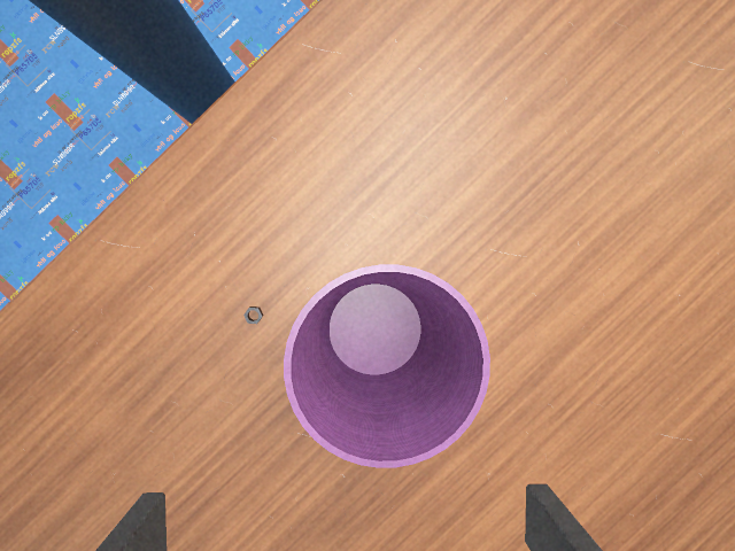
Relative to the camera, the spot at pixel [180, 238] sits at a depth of 27 cm.
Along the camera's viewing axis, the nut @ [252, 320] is 28 cm out.
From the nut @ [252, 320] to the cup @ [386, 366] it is 9 cm.
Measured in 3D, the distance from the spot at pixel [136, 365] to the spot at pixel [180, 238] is 8 cm.
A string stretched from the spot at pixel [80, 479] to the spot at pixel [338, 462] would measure 16 cm.
